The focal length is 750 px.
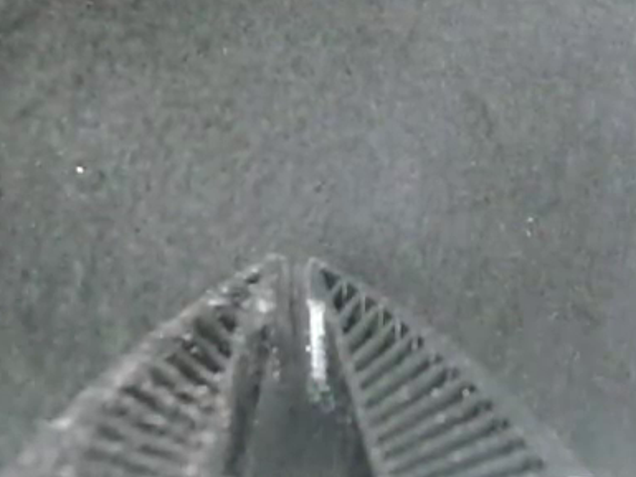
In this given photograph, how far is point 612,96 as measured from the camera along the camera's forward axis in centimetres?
18.1

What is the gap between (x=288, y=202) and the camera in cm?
15.5

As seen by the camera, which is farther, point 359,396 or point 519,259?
point 519,259

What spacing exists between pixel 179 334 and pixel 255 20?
2.95 inches

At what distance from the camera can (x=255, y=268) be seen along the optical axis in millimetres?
131

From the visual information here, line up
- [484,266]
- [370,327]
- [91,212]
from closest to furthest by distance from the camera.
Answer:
[370,327] < [91,212] < [484,266]

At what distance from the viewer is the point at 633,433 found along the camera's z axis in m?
0.17

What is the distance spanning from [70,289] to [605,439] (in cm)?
12.0

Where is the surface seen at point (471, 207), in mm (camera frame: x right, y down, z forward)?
(34, -7, 167)

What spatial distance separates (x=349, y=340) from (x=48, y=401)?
0.06 metres

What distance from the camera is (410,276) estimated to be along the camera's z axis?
0.16 metres

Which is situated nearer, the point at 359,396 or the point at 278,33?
the point at 359,396

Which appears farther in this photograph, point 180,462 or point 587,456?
point 587,456

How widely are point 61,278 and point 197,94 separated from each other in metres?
0.04

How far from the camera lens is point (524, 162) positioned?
17.2cm

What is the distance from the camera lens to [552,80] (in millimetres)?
176

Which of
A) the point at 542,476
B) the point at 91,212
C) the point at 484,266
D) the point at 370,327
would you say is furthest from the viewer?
the point at 484,266

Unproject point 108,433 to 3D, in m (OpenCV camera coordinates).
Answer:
(-0.025, 0.023, 0.094)

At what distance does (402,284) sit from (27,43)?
3.47 inches

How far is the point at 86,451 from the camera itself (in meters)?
0.09

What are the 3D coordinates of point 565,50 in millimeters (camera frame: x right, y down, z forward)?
(61, -46, 178)

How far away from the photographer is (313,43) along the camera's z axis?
0.16 metres
